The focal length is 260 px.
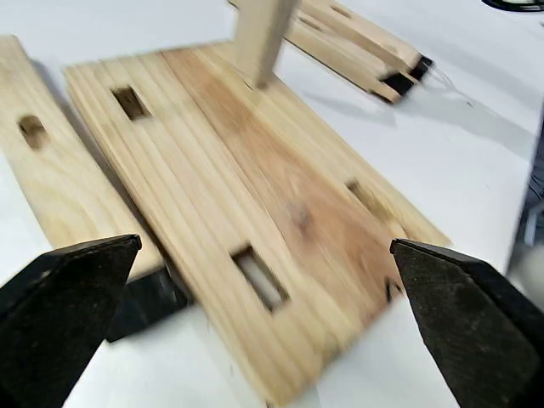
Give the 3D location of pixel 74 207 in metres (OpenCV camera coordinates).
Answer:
(-0.103, -0.007, 0.134)

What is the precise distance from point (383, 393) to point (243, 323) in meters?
0.09

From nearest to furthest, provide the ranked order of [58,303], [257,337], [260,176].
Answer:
[58,303] < [257,337] < [260,176]

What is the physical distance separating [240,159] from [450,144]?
0.809 ft

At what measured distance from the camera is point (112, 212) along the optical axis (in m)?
0.14

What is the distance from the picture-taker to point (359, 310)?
136 mm

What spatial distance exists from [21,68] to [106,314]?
20.1cm

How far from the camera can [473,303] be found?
0.197 feet

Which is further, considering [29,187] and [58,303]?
[29,187]

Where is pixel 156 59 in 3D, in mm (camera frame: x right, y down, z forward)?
(-90, -125, 200)

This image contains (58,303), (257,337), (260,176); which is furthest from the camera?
(260,176)

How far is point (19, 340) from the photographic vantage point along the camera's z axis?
0.05 meters

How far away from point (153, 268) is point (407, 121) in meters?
0.29

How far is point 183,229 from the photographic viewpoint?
13.8 centimetres

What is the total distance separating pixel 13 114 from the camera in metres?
0.15

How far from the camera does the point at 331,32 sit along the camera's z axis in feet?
0.98

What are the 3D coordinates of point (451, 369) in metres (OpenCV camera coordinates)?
(0.046, 0.038, 0.065)

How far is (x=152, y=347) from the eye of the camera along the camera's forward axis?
125mm

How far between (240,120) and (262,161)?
0.04 m

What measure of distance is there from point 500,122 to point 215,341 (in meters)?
0.42

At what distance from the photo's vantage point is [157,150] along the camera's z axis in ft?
0.52

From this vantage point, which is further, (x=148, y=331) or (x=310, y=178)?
(x=310, y=178)

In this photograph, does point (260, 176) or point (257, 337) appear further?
point (260, 176)
